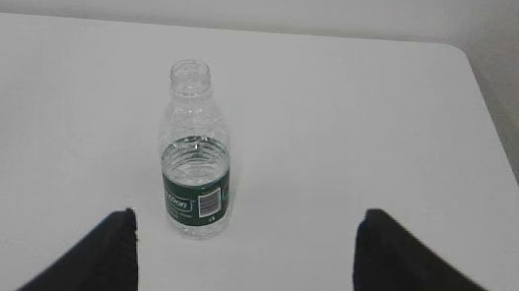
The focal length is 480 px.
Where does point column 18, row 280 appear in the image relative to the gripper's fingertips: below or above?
Below

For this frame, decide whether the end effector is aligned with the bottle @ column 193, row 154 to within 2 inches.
No

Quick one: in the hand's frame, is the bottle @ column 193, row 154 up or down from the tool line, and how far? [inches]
down 4

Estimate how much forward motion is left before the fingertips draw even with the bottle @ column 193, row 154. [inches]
9

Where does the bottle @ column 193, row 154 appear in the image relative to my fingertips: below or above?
Above

